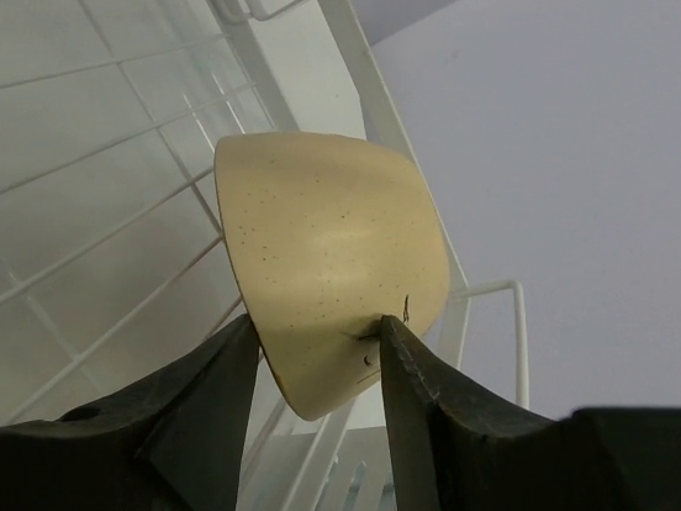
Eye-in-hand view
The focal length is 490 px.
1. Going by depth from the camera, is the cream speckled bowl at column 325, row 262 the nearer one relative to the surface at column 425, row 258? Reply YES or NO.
YES
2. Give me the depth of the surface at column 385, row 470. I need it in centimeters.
Around 22.4 centimeters.
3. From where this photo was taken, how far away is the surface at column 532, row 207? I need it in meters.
Close to 0.463 meters.
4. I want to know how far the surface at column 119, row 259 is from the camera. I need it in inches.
The camera is 8.0 inches from the surface at column 119, row 259.
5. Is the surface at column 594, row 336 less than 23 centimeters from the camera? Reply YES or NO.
NO
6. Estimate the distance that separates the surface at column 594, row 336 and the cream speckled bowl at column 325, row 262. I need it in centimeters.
I'd say 36.6 centimeters.
